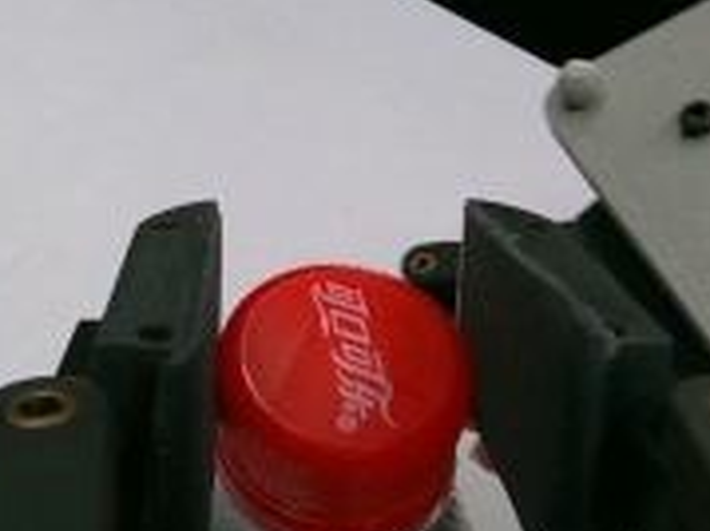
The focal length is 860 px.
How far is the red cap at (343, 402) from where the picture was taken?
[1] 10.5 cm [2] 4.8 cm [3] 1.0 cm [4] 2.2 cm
[1]
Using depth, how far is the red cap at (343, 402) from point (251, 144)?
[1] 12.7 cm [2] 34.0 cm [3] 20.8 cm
[2]
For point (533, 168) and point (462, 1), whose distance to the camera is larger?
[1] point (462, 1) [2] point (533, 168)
[1]
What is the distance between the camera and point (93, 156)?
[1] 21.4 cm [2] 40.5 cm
[2]
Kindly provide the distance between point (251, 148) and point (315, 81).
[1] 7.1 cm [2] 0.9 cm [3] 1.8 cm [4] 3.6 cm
[1]
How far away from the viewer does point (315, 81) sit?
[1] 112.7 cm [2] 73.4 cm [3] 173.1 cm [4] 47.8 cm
[4]
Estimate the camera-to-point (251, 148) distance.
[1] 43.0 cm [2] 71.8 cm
[1]
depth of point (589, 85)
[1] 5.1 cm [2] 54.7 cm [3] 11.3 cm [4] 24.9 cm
[3]
